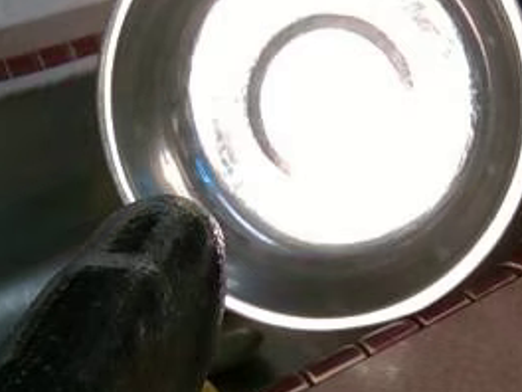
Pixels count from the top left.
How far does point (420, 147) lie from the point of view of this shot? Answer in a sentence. Point (420, 147) sits about 10.8 inches away.
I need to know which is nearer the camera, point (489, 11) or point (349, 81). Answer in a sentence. Point (489, 11) is in front.
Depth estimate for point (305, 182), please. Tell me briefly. About 11.5 inches from the camera.
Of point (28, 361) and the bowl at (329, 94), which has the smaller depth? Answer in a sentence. It's point (28, 361).
